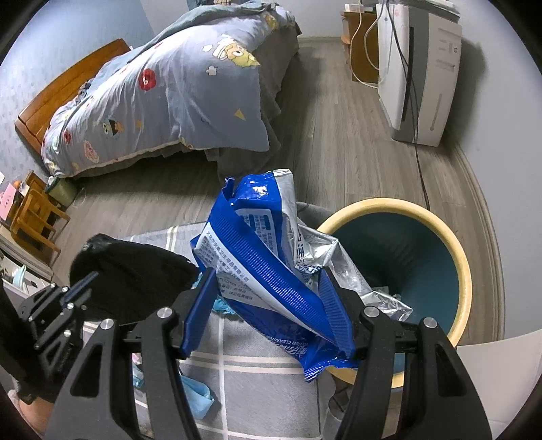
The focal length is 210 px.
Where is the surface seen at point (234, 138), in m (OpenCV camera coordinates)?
(-0.093, -0.225, 0.531)

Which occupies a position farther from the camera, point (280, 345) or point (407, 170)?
point (407, 170)

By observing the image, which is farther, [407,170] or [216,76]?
[407,170]

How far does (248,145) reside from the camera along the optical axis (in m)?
0.549

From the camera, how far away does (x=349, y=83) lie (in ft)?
3.349

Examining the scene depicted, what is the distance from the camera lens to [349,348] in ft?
0.201

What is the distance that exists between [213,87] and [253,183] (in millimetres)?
453

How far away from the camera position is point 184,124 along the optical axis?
498 millimetres

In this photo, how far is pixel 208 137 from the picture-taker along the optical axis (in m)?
0.526

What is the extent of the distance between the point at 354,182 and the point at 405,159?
252 mm

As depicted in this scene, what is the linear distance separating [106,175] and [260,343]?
4.832 feet

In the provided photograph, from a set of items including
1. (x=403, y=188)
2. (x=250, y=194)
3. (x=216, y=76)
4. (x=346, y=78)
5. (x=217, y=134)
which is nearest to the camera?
(x=250, y=194)

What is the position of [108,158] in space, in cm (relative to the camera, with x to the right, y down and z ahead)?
(-77.0, -30.5, 75.5)

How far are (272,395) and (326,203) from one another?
520mm

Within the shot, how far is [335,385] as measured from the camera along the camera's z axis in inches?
7.83

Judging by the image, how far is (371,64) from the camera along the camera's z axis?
867 millimetres

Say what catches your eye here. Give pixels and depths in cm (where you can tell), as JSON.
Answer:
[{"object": "crumpled blue wipes packet", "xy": [257, 257], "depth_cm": 10.1}, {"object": "grey checked cushion", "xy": [257, 382], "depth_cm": 21.2}, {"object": "yellow-rimmed trash bin", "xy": [464, 271]}]

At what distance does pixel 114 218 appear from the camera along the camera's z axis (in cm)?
81.8
